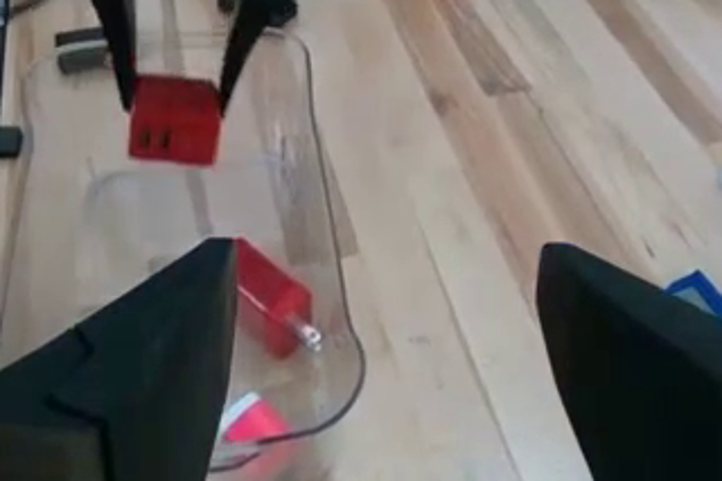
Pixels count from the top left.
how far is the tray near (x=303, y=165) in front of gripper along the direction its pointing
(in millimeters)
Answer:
387 mm.
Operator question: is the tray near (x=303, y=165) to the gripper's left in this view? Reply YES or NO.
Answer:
YES
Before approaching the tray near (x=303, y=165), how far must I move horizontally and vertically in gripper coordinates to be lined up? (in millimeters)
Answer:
23 mm to the left, 139 mm down.
